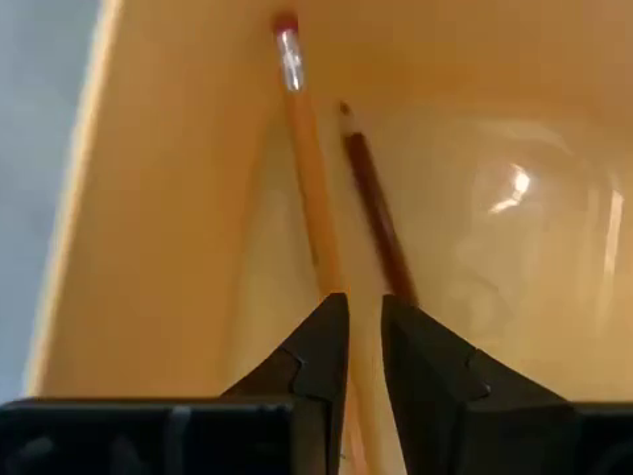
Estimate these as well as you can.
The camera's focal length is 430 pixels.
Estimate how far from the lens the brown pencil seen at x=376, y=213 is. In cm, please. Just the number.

14.5

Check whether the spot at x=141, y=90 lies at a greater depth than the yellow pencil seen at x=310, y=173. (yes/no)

no

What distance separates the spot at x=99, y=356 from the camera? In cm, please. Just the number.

9.3

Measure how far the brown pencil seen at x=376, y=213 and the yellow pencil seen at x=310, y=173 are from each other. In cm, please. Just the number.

2.6

